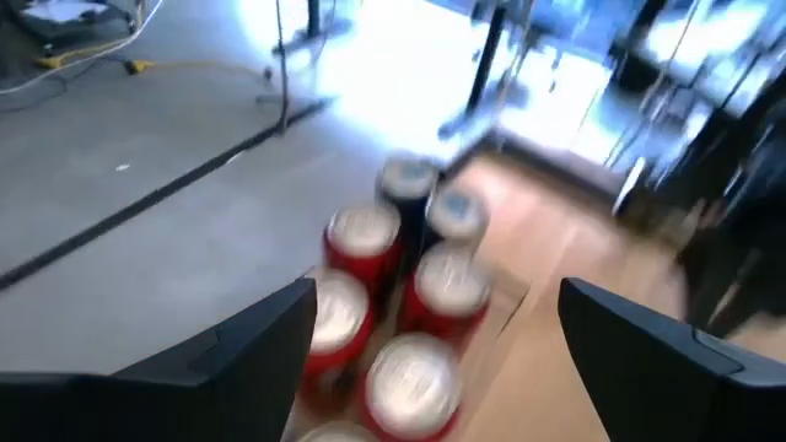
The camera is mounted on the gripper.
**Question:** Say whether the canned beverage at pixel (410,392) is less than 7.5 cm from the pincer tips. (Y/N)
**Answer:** N.

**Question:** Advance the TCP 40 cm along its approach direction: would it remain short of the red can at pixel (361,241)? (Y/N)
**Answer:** N.

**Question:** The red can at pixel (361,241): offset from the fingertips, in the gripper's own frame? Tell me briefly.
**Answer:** You'd move 3.7 cm left, 5.8 cm down and 18.0 cm forward.

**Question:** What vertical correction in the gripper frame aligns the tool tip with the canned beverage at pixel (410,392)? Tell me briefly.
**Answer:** Shift 11.6 cm down.

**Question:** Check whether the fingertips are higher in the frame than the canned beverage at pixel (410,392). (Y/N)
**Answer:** Y.

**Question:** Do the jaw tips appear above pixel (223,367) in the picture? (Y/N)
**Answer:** Y.

